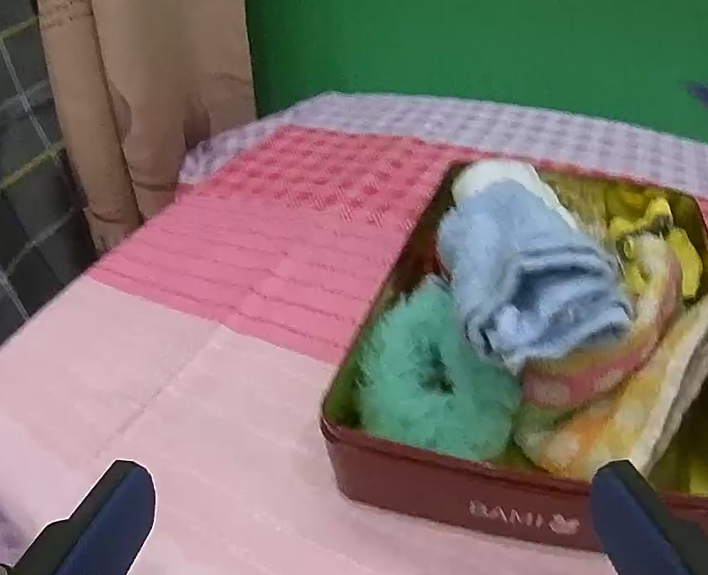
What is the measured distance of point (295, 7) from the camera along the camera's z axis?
617mm

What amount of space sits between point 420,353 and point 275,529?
9.9 centimetres

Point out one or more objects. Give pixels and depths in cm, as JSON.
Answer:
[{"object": "red tin", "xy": [533, 507], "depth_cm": 16.6}]

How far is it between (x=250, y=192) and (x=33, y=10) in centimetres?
55.7

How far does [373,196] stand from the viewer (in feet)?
1.369

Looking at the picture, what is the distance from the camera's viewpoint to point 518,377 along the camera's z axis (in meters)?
0.198

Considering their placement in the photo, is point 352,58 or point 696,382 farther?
point 352,58

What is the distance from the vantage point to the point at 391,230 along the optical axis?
0.373 m

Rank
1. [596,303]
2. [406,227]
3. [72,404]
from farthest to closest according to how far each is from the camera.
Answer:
[406,227]
[72,404]
[596,303]

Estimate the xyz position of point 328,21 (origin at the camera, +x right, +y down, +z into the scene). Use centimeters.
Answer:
(-3.5, -34.2, 60.9)

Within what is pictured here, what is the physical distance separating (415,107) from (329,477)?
46.6 cm

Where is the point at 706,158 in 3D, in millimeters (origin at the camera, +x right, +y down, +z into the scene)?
(356, -138, 432)

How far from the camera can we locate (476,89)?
570mm

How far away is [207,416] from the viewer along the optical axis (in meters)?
0.257

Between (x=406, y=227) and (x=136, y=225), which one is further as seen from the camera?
(x=136, y=225)

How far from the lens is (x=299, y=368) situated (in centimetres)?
27.7

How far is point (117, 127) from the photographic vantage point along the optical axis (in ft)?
1.768

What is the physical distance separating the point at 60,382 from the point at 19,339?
80 millimetres
